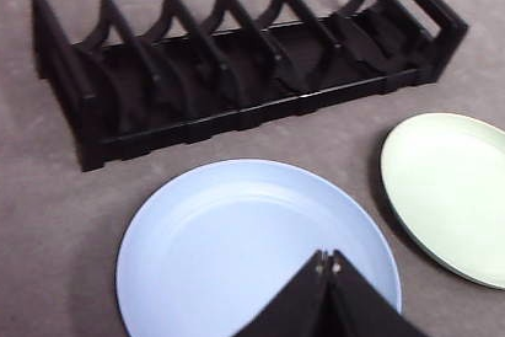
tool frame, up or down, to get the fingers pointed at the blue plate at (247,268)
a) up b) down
b) down
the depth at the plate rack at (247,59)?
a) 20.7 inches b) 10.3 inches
a) 20.7 inches
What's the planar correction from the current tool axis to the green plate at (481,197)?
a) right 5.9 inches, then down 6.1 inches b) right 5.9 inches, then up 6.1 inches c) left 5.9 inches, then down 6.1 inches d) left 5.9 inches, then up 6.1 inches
a) right 5.9 inches, then down 6.1 inches
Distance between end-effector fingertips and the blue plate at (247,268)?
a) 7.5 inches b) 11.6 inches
b) 11.6 inches
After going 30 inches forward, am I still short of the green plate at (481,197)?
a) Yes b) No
b) No
